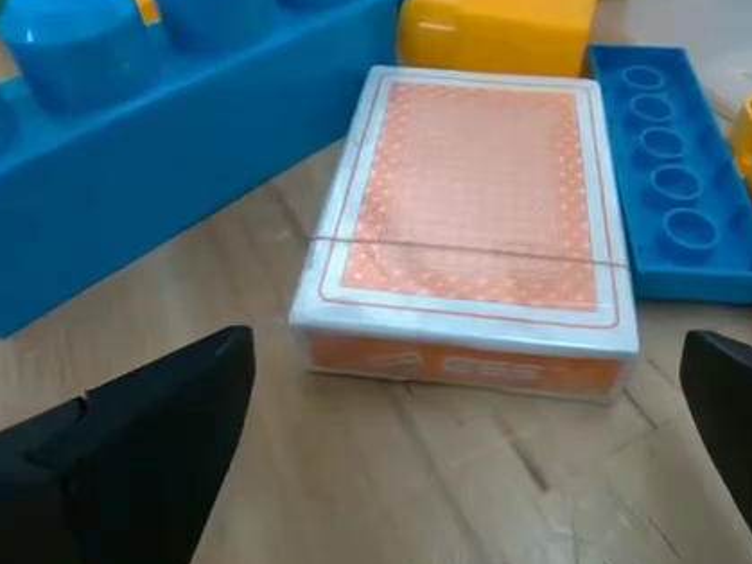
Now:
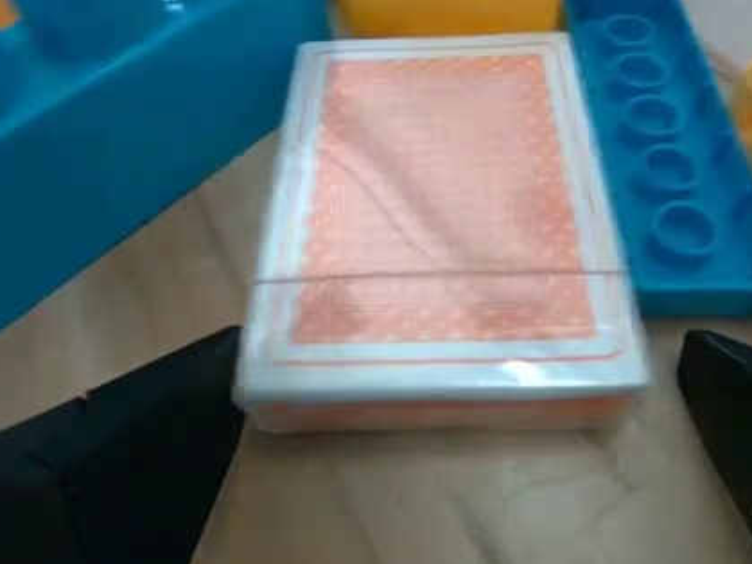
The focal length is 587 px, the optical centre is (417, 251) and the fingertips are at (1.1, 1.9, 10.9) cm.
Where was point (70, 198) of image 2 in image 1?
[178, 169]
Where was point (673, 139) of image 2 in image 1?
[680, 161]
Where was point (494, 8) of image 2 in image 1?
[532, 50]
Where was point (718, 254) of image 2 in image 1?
[718, 250]
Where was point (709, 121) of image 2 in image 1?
[710, 150]
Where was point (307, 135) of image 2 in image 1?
[371, 134]
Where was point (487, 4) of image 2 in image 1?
[526, 47]
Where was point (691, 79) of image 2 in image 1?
[696, 118]
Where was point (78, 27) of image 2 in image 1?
[208, 29]
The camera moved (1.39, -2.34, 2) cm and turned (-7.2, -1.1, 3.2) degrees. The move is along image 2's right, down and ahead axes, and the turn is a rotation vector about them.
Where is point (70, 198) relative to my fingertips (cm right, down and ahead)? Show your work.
Same point in image 1: (178, 169)
Lens distortion: small
Without the rotation = (178, 169) rotated by (7.2, 1.1, -3.2) degrees = (179, 107)
Disparity in x = 179 − 70 = 109 px
Pixels from centre = 179 − 417 = -238 px
Depth = (focal length × move right − pixels from centre × move ahead) ÷ disparity = (587 × 1.39 − (-238) × 2) ÷ 109 = (815.93 − (-476)) ÷ 109 = 1291.93 ÷ 109 = 11.9 cm
Right of the camera = (x − centre x) × depth ÷ focal length = (70 − 417) × 11.9 ÷ 587 = -7.0 cm
Down from the camera = (y − centre y) × depth ÷ focal length = (198 − 251) × 11.9 ÷ 587 = -1.1 cm
Offset = (right, down, depth) − fingertips = (-7.0, -1.1, 11.9) − (1.1, 1.9, 10.9) = (-8.1, -3.0, 1.0) cm
If I closed now, would that point be between the fingertips? no
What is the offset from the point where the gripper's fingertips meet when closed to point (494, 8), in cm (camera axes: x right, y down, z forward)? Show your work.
Same point in image 1: (532, 50)
Lens distortion: small
Without the rotation = (532, 50) rotated by (7.2, 1.1, -3.2) degrees = (536, -45)
Disparity in y = -45 − 8 = -53 px
Pixels from centre = -45 − 251 = -296 px
Depth = (focal length × move down − pixels from centre × move ahead) ÷ disparity = (587 × (-2.34) − (-296) × 2) ÷ (-53) = (-1373.58 − (-592)) ÷ (-53) = -781.58 ÷ (-53) = 14.7 cm
Right of the camera = (x − centre x) × depth ÷ focal length = (494 − 417) × 14.7 ÷ 587 = 1.9 cm
Down from the camera = (y − centre y) × depth ÷ focal length = (8 − 251) × 14.7 ÷ 587 = -6.1 cm
Offset = (right, down, depth) − fingertips = (1.9, -6.1, 14.7) − (1.1, 1.9, 10.9) = (0.8, -8.0, 3.8) cm
If I closed now, would that point be between the fingertips? no
